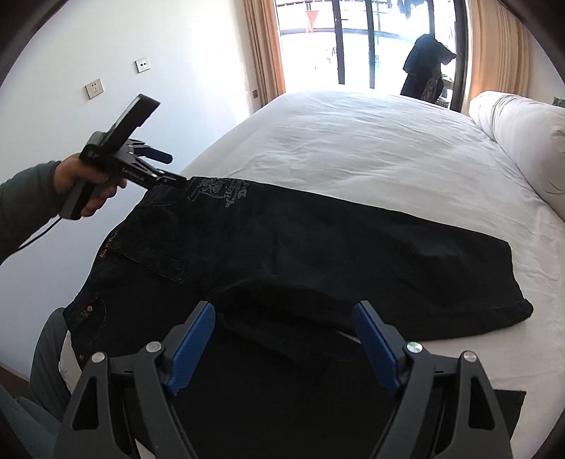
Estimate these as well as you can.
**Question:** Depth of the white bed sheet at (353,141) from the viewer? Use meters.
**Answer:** 0.461 meters

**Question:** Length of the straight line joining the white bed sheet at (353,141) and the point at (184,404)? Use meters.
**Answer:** 0.584 meters

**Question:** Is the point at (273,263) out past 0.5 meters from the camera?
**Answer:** no

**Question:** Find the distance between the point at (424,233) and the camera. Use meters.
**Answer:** 0.271 meters

